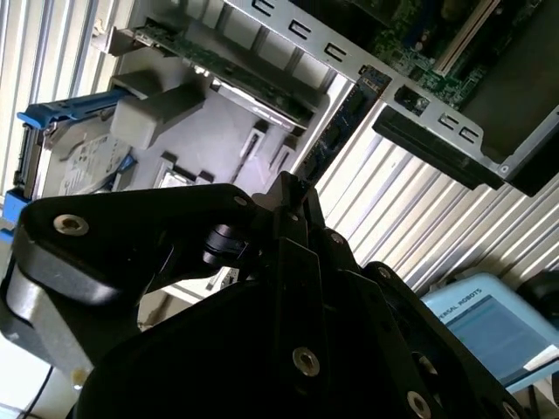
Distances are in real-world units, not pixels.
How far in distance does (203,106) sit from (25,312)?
1.052ft

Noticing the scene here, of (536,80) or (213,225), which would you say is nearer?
(213,225)

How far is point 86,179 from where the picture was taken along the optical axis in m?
0.321

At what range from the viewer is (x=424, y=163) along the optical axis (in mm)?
378

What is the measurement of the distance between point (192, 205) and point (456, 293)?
1.318 feet

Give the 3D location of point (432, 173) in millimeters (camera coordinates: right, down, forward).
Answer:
(171, -40, 382)

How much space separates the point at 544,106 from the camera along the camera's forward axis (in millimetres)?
213

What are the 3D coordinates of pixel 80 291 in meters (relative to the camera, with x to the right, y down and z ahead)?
(-0.038, 0.016, 0.066)

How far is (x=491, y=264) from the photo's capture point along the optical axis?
1.409 feet

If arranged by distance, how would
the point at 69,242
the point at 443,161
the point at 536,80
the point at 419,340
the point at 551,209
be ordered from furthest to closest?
the point at 551,209, the point at 536,80, the point at 443,161, the point at 419,340, the point at 69,242

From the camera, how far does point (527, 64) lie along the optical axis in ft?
0.917

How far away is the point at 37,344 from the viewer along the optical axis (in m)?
0.074

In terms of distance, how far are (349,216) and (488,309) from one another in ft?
0.663

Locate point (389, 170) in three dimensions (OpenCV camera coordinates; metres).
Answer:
(0.124, -0.043, 0.385)

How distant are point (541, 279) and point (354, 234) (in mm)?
250

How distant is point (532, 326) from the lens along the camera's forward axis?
422 millimetres

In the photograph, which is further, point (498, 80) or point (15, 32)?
point (15, 32)

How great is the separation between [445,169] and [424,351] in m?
0.178

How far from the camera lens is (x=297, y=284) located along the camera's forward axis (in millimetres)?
83

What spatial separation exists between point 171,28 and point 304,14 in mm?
182

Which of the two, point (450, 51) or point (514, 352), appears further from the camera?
point (514, 352)

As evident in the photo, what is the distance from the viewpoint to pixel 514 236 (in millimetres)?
410

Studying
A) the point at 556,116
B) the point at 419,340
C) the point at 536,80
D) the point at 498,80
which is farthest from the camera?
the point at 498,80
